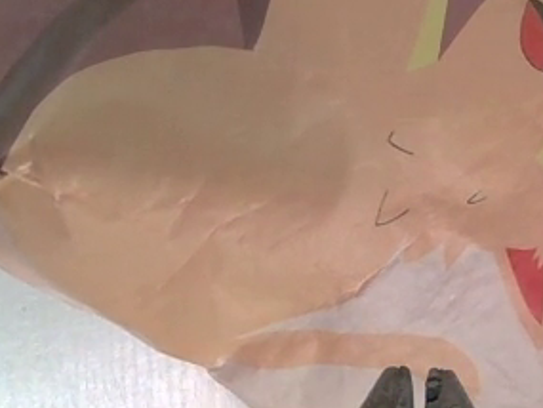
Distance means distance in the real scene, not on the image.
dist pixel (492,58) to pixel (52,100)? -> About 105 mm.
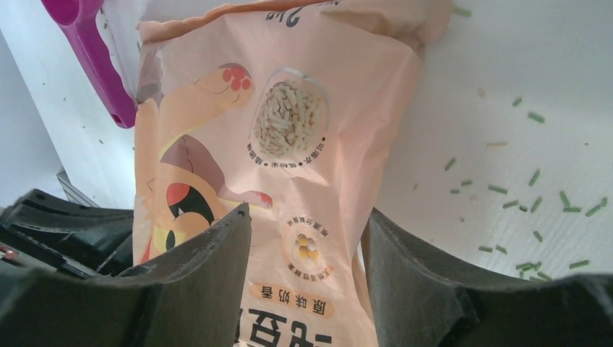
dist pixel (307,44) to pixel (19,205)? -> About 268 mm.
